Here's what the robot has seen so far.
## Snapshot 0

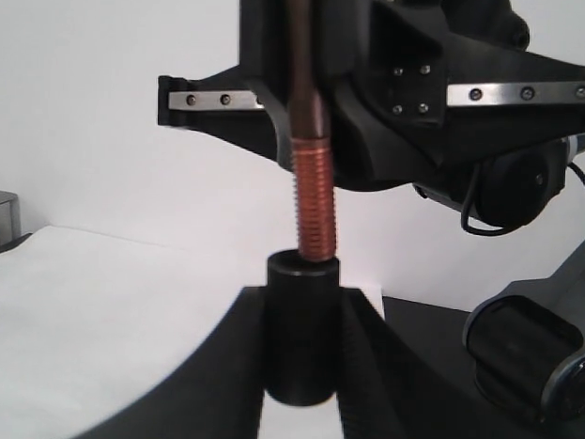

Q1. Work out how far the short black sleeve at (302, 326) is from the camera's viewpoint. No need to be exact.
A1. 4 inches

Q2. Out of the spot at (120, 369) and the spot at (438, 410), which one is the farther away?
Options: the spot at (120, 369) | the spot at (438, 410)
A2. the spot at (120, 369)

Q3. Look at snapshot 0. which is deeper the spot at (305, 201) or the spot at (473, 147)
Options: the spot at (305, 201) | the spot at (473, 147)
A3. the spot at (473, 147)

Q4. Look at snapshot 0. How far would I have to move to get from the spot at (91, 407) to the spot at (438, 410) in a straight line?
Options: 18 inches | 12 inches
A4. 18 inches

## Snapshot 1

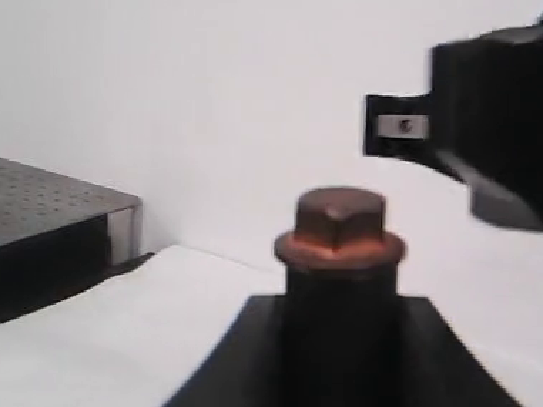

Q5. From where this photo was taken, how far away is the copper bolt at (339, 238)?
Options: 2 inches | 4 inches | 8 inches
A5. 4 inches

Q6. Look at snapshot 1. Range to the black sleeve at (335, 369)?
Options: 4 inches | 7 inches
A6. 4 inches

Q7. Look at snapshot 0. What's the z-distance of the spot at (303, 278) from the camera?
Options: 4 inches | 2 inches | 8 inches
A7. 4 inches

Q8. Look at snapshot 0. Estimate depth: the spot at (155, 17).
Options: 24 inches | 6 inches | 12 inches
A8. 24 inches

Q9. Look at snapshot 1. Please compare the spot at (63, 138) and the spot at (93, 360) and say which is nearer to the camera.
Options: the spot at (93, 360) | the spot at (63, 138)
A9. the spot at (93, 360)

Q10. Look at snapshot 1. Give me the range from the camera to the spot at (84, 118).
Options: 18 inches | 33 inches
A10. 33 inches

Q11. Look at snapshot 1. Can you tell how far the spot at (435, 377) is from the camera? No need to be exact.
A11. 3 inches

